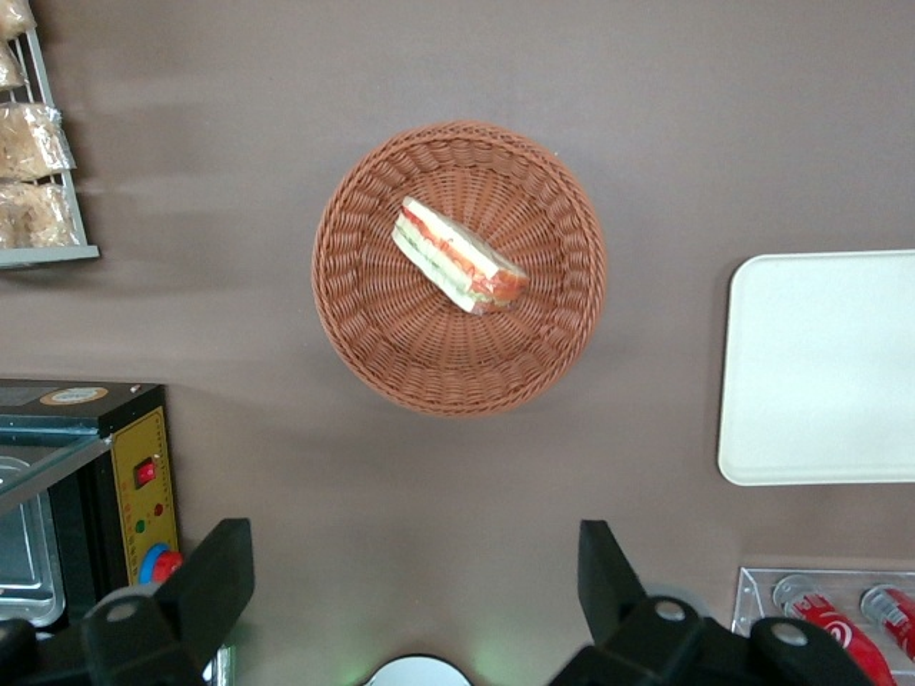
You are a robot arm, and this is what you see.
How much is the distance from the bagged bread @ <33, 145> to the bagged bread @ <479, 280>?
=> 46.0 cm
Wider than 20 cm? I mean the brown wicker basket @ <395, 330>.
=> Yes
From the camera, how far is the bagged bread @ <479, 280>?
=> 48.1 cm
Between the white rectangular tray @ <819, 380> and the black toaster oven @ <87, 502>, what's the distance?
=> 78.9 cm
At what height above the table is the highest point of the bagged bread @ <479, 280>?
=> 12.9 cm
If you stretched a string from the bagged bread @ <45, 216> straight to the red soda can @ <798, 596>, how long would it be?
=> 94.2 cm
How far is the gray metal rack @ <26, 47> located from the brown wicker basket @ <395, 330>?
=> 46.5 cm
